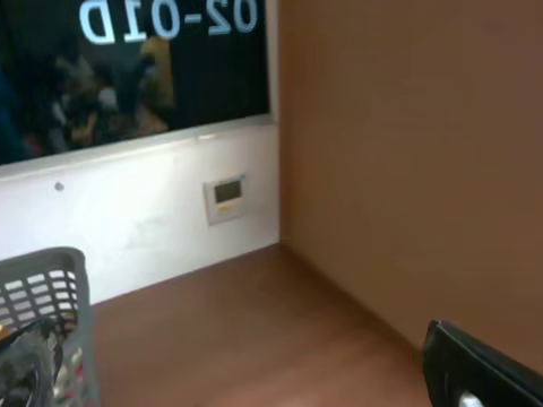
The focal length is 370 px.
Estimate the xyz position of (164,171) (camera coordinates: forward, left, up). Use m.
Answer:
(0.907, 0.270, 0.081)

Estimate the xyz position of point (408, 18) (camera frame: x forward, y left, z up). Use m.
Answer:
(0.614, -0.223, 0.302)

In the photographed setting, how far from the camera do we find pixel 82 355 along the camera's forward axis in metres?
0.48

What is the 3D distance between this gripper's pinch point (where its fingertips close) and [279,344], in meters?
0.74

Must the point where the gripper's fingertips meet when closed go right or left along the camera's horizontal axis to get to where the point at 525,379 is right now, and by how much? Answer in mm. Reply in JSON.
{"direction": "right", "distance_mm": 53}

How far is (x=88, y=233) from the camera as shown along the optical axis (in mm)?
859

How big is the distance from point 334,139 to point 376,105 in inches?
5.84

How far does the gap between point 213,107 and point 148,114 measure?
0.17 m

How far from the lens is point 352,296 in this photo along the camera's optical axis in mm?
927

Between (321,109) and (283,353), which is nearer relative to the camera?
(283,353)

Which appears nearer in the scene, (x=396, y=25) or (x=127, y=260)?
(x=396, y=25)

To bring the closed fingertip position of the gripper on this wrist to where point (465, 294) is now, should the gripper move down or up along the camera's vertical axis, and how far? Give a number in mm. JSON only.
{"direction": "down", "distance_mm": 120}

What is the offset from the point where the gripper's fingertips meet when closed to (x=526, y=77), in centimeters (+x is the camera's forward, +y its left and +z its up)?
(39.4, -33.0, 19.4)

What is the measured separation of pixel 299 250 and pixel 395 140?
50.5 centimetres

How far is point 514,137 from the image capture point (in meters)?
0.52

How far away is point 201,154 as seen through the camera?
94.3 cm

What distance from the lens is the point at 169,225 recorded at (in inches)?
37.91

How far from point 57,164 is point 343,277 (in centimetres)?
73.1

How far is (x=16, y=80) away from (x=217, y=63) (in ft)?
1.51

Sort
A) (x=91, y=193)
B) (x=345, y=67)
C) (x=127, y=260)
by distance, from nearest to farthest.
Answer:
1. (x=345, y=67)
2. (x=91, y=193)
3. (x=127, y=260)

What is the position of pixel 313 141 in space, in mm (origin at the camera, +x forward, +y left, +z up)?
(919, -103, 152)

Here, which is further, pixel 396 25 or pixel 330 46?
pixel 330 46

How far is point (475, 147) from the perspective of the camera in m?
0.57

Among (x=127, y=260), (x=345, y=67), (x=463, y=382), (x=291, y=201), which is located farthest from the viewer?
(x=291, y=201)

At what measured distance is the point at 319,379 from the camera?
0.71m

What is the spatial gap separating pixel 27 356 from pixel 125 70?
2.852 feet

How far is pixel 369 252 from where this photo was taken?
32.88 inches
